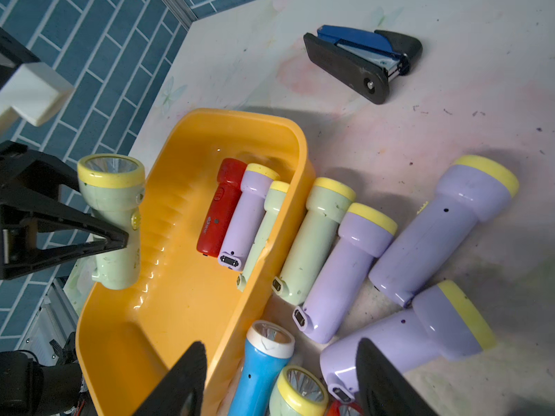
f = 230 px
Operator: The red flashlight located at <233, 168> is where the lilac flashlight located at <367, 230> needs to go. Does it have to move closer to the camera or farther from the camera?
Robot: Farther.
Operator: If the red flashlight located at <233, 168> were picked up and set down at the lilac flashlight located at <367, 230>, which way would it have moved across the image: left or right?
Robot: Right.
